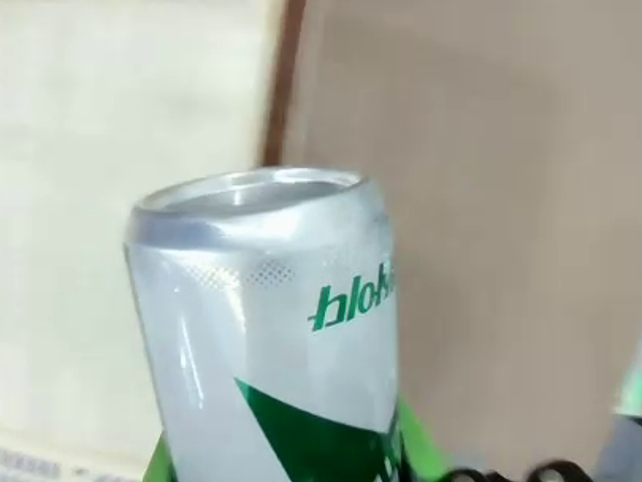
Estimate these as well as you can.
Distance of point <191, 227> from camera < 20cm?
yes
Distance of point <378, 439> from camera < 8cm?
no
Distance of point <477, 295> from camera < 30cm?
no
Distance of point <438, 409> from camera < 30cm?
no
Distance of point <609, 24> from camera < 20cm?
no
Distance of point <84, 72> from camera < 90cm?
yes
